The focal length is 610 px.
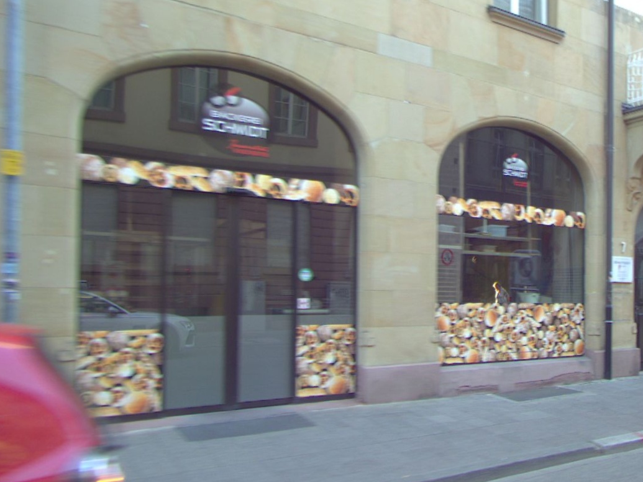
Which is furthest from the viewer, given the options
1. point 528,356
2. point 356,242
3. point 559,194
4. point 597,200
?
point 559,194

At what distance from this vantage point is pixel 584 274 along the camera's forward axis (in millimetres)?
9153

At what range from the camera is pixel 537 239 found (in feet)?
35.8

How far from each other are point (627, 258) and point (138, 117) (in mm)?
7865

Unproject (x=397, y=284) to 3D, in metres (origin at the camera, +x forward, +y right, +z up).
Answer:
(7.51, 0.95, -0.52)

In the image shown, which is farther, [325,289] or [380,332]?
[325,289]

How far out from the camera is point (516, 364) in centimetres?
833

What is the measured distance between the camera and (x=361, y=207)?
7420 millimetres

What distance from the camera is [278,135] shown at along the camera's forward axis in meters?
10.5

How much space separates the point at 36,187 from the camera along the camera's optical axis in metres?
6.00

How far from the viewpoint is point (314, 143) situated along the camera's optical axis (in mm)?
10865

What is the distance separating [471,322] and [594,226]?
273 centimetres

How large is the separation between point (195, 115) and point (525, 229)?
6.78m

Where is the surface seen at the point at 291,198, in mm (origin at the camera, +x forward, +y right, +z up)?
(7260, -324, 465)

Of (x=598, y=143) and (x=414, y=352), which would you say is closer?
(x=414, y=352)

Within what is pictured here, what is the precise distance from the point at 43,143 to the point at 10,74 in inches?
23.3

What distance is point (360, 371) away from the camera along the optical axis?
287 inches

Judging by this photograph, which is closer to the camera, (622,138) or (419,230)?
(419,230)

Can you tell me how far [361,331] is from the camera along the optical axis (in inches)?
286

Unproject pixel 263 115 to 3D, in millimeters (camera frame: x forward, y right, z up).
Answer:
(7019, -596, 1317)

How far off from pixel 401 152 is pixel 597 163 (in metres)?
3.70

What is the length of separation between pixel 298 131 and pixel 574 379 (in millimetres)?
5705

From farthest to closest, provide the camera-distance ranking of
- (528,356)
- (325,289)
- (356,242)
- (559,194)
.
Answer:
1. (325,289)
2. (559,194)
3. (528,356)
4. (356,242)
